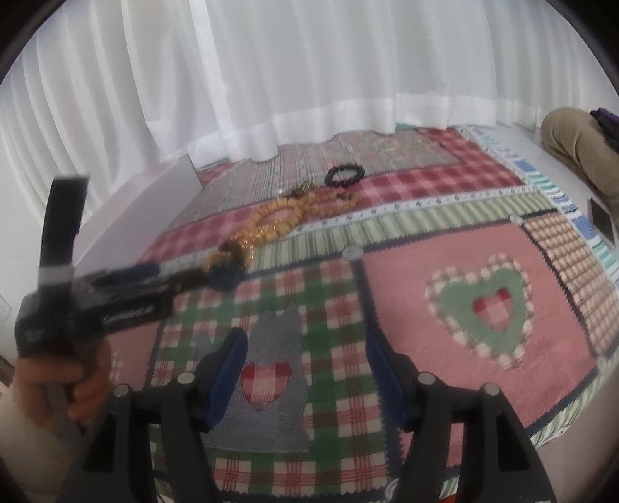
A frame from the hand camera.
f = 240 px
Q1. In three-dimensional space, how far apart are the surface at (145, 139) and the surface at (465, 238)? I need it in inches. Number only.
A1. 31.3

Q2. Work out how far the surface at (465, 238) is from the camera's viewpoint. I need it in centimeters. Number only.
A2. 23.1

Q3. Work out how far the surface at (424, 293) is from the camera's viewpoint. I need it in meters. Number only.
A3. 0.202

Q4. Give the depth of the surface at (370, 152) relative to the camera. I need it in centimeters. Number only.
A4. 42.9

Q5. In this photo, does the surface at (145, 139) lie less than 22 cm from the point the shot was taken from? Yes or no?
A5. No

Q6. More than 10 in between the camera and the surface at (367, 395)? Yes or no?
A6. No

